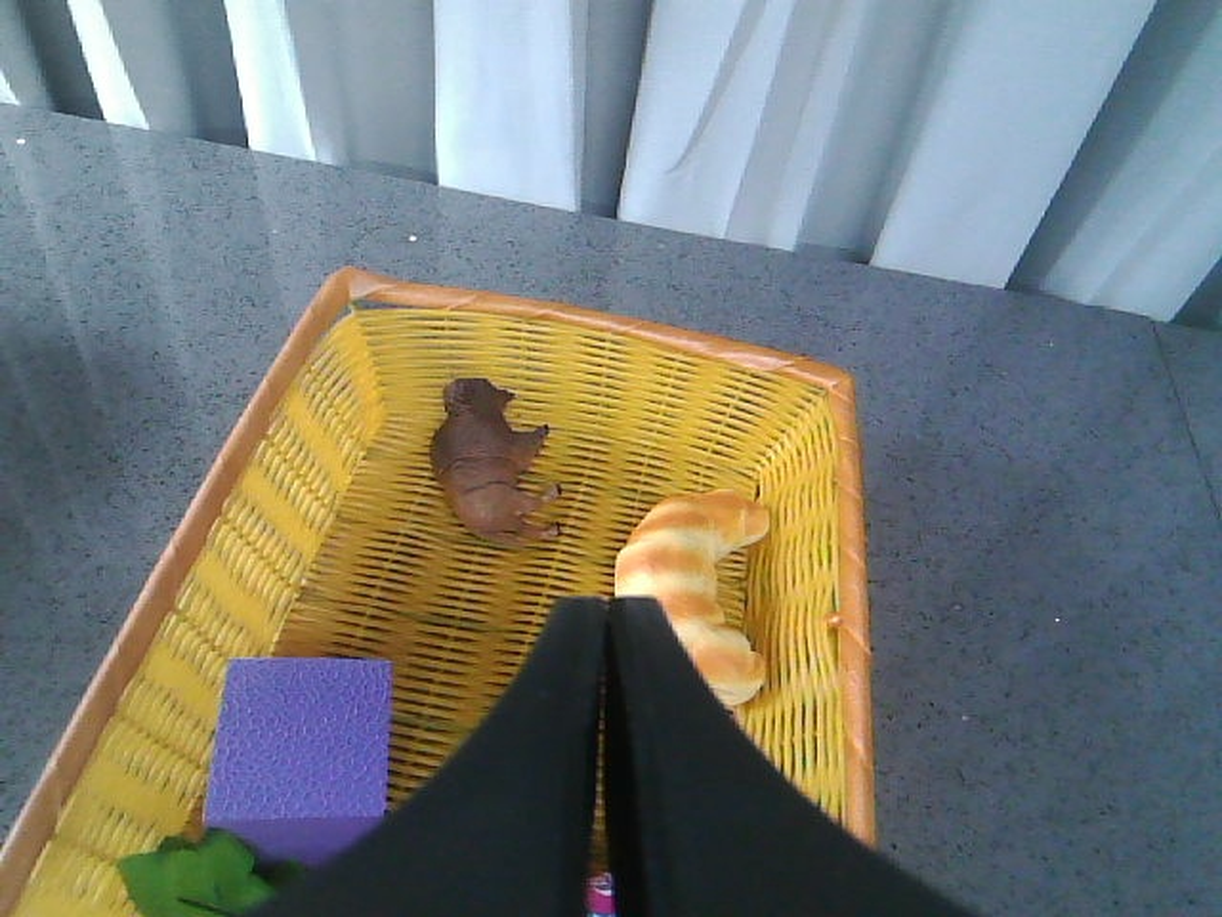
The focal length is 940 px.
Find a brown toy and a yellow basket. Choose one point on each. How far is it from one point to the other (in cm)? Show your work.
Brown toy: pixel (478, 453), depth ≈ 47.4 cm
Yellow basket: pixel (319, 545), depth ≈ 45.7 cm
Offset across the image ≈ 8.6 cm
Depth offset = 47.4 - 45.7 = 1.7 cm
Distance = √(offset across the image² + depth offset²) = √(8.6² + 1.7²) = 8.8 cm
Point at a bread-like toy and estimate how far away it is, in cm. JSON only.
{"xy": [673, 553], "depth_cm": 44.1}
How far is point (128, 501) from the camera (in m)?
0.479
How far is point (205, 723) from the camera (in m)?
0.378
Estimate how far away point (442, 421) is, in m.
0.516
